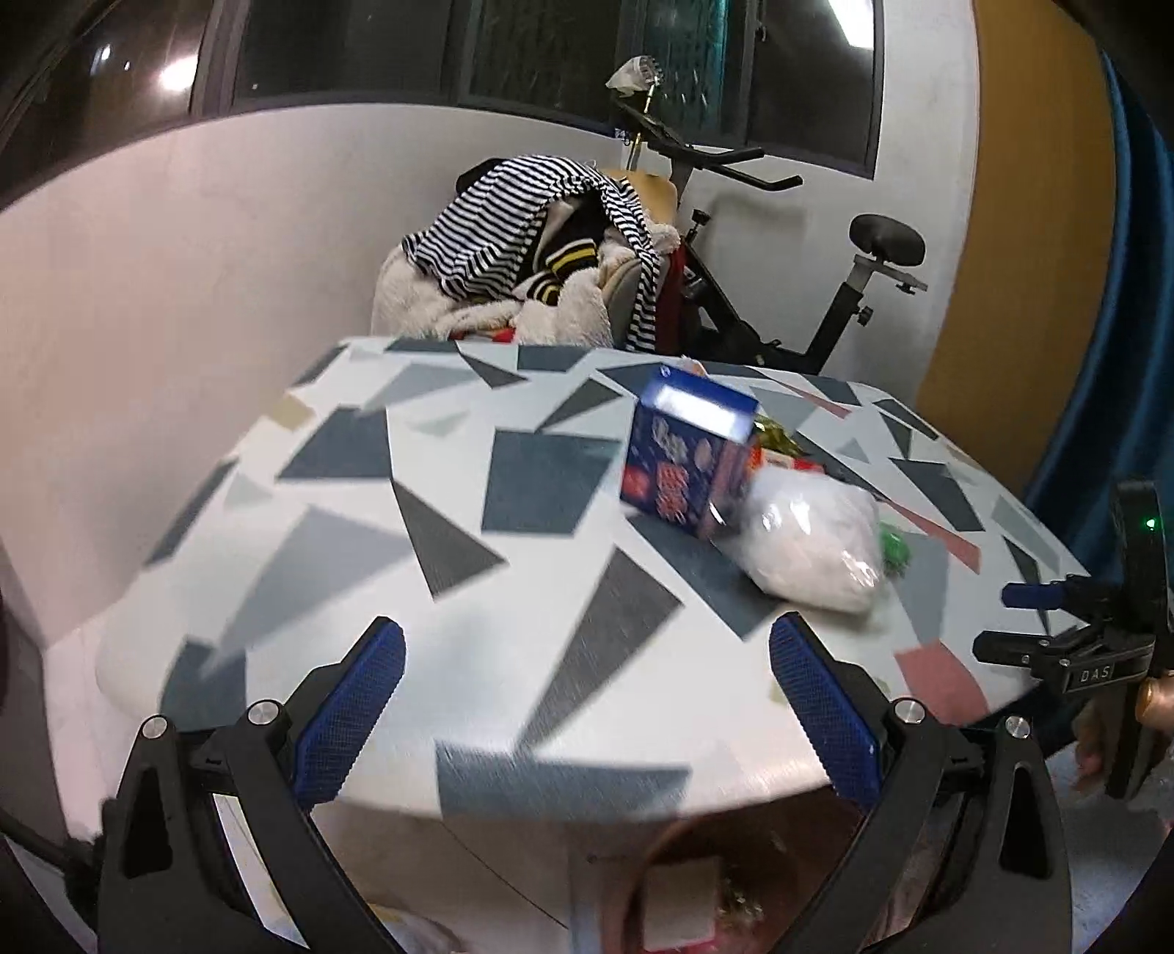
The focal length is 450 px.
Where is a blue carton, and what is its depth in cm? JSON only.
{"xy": [686, 459], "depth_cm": 29.2}
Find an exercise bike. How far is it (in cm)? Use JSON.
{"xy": [888, 240], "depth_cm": 73.6}
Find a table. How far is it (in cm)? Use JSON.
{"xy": [411, 602], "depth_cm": 24.5}
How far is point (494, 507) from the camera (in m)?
0.32
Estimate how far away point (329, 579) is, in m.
0.25
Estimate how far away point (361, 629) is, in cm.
22.3
